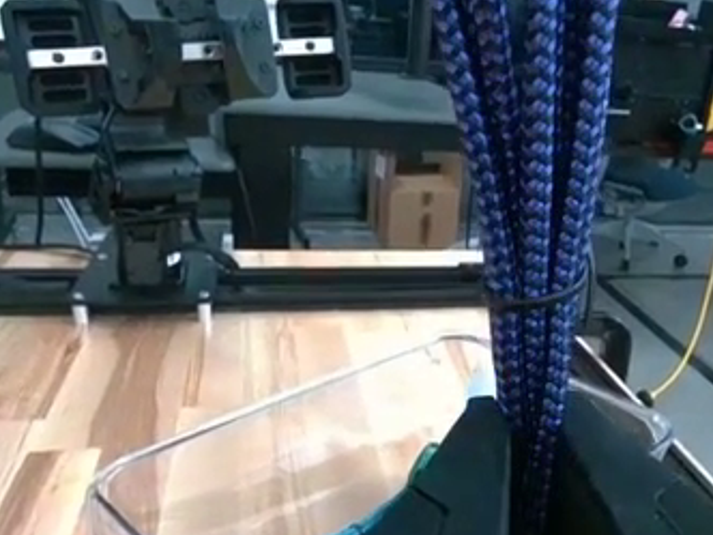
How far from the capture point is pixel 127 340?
626mm

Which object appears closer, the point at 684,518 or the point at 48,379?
the point at 684,518

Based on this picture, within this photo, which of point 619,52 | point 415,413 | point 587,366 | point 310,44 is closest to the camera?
point 310,44

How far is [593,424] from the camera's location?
0.285 feet

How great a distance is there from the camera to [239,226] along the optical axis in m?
1.103

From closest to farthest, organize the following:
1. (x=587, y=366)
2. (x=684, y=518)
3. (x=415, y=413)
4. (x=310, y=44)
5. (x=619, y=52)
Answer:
(x=684, y=518)
(x=310, y=44)
(x=415, y=413)
(x=587, y=366)
(x=619, y=52)

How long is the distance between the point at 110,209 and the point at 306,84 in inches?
11.03

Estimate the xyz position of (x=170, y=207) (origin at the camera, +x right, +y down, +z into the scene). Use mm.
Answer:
(-166, -54, 668)

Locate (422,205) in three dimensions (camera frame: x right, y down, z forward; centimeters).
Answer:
(32.5, -29.9, 336.2)

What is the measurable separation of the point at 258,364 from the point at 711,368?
7.635 ft

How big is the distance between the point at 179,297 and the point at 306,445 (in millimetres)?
242

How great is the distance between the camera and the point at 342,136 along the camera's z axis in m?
1.045

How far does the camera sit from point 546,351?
0.284 feet

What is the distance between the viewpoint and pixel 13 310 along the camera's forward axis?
664 millimetres

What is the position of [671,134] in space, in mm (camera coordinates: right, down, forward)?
(1066, -455, 2253)

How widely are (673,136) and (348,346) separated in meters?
2.019

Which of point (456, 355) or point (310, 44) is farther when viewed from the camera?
point (456, 355)

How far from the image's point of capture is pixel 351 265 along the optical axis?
0.815 meters

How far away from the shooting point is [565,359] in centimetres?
8.8

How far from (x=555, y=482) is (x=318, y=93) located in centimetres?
40.3

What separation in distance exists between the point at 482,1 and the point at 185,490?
418mm

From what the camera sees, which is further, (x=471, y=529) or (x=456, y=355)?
(x=456, y=355)

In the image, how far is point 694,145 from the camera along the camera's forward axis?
2.231 metres
